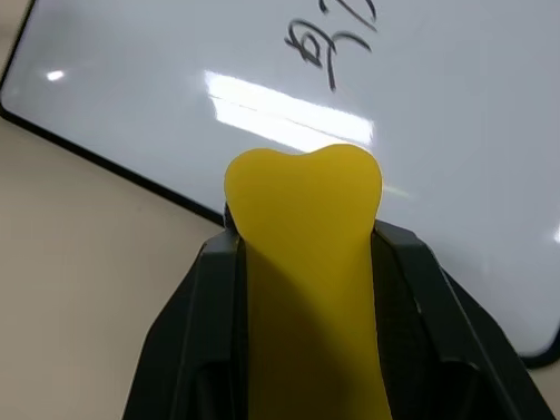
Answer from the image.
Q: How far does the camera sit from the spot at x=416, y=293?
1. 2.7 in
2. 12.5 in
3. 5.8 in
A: 1
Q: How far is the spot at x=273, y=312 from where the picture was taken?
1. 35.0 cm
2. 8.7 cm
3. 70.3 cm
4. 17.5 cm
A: 2
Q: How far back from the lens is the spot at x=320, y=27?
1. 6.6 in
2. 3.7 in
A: 1
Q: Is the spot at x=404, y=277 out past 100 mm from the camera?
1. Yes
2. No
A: 2
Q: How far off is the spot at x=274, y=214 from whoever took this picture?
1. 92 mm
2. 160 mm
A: 1
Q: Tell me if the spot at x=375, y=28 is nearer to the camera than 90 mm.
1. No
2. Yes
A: 1
